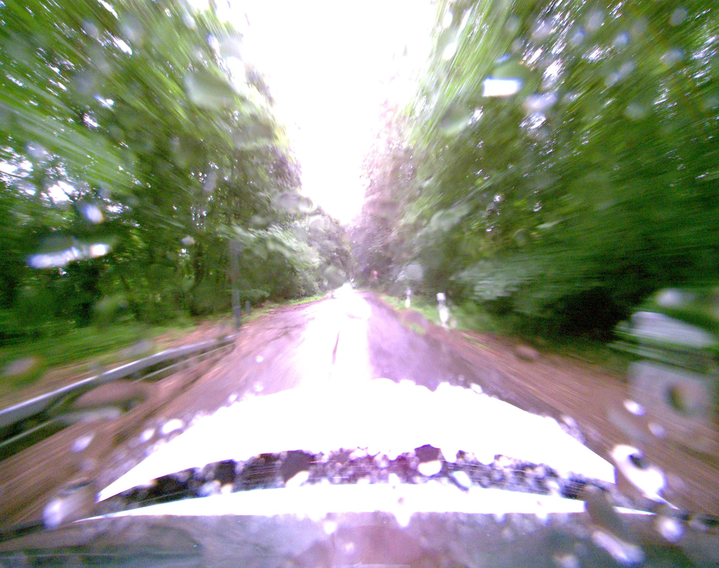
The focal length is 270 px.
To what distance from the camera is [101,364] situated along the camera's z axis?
17.1 ft

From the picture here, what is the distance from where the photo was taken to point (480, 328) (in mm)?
8885

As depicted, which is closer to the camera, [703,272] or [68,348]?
[703,272]

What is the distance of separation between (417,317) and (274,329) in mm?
5891

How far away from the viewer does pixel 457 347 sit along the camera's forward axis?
6.25m

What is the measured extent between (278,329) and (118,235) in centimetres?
860

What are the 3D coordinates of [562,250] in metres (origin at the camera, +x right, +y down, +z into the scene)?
(4.44, -0.70, 6.02)

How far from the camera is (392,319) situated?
11.5 m

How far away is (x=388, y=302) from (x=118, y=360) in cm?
1709

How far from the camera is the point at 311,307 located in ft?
62.4

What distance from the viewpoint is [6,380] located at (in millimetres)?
4670

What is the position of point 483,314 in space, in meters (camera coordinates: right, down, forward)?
(4.72, 1.26, 10.68)

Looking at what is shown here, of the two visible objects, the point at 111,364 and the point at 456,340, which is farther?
the point at 456,340

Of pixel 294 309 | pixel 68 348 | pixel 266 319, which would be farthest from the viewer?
pixel 294 309

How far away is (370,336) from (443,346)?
7.55 ft

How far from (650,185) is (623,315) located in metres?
4.88

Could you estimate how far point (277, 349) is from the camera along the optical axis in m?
6.58

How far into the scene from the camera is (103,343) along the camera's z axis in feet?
22.3

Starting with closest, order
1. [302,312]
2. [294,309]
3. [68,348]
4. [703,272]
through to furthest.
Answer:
[703,272] → [68,348] → [302,312] → [294,309]

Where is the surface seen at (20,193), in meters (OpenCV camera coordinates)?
(-5.21, -1.33, 4.07)

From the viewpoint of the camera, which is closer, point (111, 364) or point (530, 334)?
point (111, 364)

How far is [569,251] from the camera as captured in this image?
5.09 metres

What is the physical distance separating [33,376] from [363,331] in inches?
281
